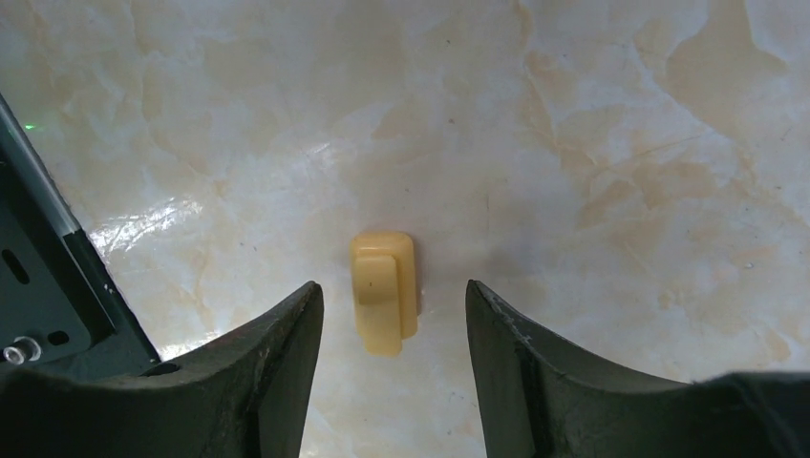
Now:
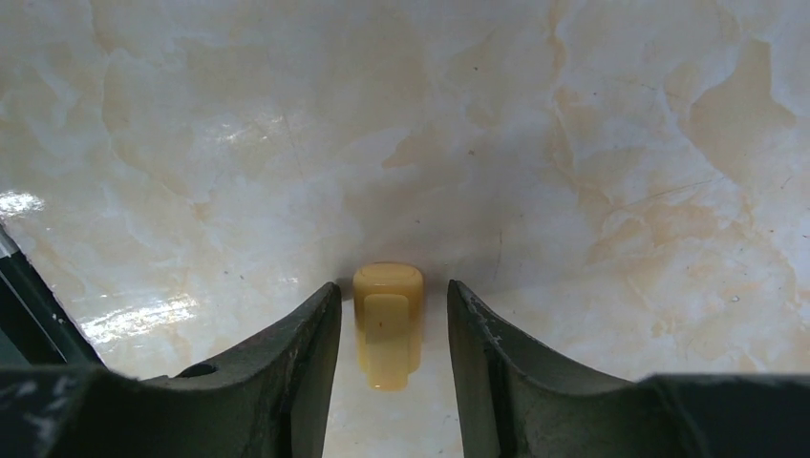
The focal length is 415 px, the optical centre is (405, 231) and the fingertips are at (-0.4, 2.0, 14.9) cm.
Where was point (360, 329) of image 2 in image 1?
[355, 292]
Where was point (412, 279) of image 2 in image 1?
[401, 242]
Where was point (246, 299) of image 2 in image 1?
[259, 269]
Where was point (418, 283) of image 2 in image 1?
[408, 247]
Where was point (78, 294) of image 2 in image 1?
[124, 266]
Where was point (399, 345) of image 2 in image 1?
[391, 306]
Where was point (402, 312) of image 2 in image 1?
[391, 272]
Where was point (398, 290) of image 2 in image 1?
[387, 252]
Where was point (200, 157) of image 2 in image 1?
[217, 139]
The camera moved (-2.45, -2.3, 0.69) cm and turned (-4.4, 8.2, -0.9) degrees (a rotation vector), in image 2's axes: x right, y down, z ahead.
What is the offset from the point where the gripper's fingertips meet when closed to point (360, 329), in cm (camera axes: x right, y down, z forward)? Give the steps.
Match in image 1: (355, 292)
Lens distortion: small
With the camera's turn undone = (355, 292) rotated by (4.4, -8.2, 0.9) degrees = (293, 260)
Disparity in y = 260 − 329 = -69 px
Pixels from centre = 260 − 231 = 29 px
Depth = (focal length × move down − pixels from centre × move ahead) ÷ disparity = (415 × (-2.3) − 29 × 0.69) ÷ (-69) = (-954.5 − 20.01) ÷ (-69) = -974.51 ÷ (-69) = 14.1 cm
Right of the camera = (x − centre x) × depth ÷ focal length = (360 − 405) × 14.1 ÷ 415 = -1.5 cm
Down from the camera = (y − centre y) × depth ÷ focal length = (329 − 231) × 14.1 ÷ 415 = 3.3 cm
From the fingertips = (right, down, depth) − fingertips = (-1.5, 3.3, 14.1) − (-0.4, 2.0, 14.9) = (-1.1, 1.3, -0.8) cm
Between the fingers? yes
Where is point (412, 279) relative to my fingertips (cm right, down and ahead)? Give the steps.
Match in image 1: (401, 242)
Lens distortion: small
With the camera's turn undone = (401, 242) rotated by (4.4, -8.2, 0.9) degrees = (341, 209)
Disparity in x = 341 − 412 = -71 px
Pixels from centre = 341 − 405 = -64 px
Depth = (focal length × move right − pixels from centre × move ahead) ÷ disparity = (415 × (-2.45) − (-64) × 0.69) ÷ (-71) = (-1016.75 − (-44.16)) ÷ (-71) = -972.59 ÷ (-71) = 13.7 cm
Right of the camera = (x − centre x) × depth ÷ focal length = (412 − 405) × 13.7 ÷ 415 = 0.2 cm
Down from the camera = (y − centre y) × depth ÷ focal length = (279 − 231) × 13.7 ÷ 415 = 1.6 cm
From the fingertips = (right, down, depth) − fingertips = (0.2, 1.6, 13.7) − (-0.4, 2.0, 14.9) = (0.6, -0.4, -1.2) cm
Between the fingers? maybe
